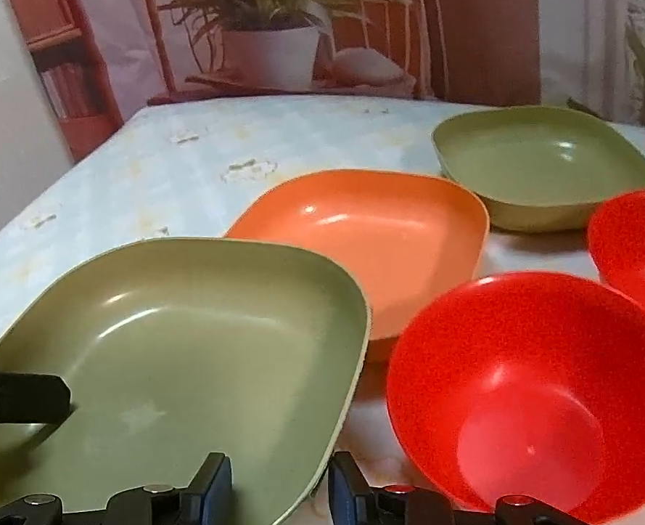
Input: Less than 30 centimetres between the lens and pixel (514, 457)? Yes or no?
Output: yes
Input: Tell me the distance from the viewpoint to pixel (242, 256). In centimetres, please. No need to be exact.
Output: Estimated at 20 centimetres.
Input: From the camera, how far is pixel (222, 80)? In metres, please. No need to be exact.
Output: Roughly 0.73 metres from the viewpoint.
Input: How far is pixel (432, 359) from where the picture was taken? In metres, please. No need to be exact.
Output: It's 0.21 metres away.
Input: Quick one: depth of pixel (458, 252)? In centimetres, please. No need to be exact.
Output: Its depth is about 30 centimetres.
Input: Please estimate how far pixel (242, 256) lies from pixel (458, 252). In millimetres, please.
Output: Estimated: 146 millimetres.
